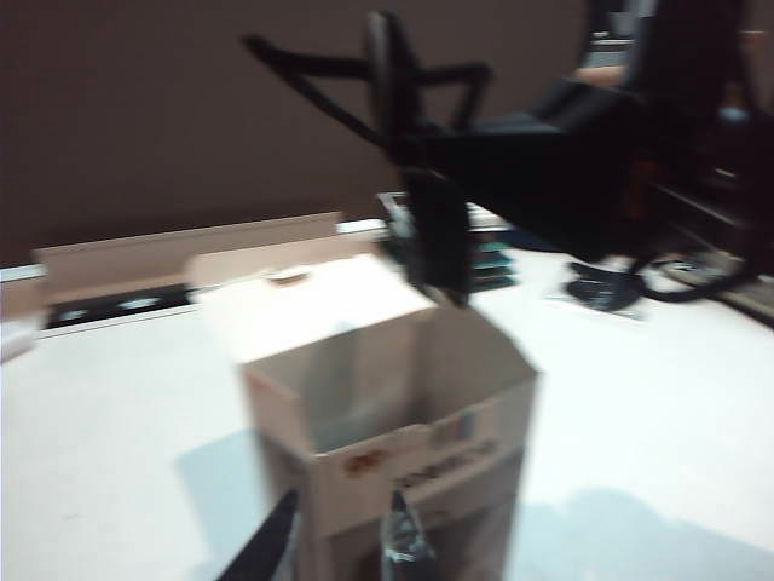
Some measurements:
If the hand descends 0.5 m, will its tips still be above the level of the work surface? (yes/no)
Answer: No
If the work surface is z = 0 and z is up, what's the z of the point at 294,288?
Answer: 0.16 m
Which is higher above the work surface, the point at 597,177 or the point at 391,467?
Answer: The point at 597,177
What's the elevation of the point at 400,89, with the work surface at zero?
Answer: 0.30 m
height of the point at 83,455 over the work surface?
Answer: 0.00 m
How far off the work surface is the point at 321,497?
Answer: 0.14 m
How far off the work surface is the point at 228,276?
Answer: 0.17 m
